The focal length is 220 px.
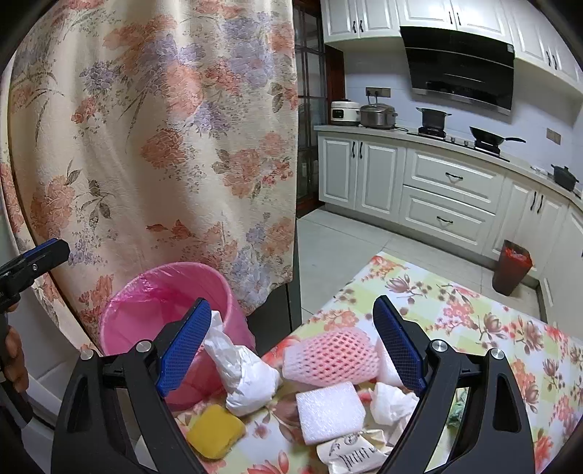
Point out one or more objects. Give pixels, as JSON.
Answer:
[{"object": "printed paper wrapper", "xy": [350, 456]}]

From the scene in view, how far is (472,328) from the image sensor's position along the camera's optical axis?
0.928 ft

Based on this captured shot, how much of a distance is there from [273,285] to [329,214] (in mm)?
1484

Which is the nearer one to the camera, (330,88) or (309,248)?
(309,248)

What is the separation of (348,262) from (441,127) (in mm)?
1248

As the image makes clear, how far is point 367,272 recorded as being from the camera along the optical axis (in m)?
0.444

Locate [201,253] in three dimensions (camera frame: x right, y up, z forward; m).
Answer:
(-0.183, -0.025, 0.426)

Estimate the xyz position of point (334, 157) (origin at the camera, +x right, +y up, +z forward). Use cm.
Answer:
(34.4, 69.1, 175.5)

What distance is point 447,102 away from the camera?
1.284 m

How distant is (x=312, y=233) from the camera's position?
5.855 ft

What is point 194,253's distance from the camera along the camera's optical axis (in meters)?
0.421

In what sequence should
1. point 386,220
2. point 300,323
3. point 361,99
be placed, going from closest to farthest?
point 300,323, point 386,220, point 361,99

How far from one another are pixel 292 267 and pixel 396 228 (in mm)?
1280

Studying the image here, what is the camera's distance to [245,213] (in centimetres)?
52.0

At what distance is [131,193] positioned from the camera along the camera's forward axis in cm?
31.7

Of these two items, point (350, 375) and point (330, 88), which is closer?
point (350, 375)

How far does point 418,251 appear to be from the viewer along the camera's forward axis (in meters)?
1.478

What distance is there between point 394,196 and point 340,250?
592mm
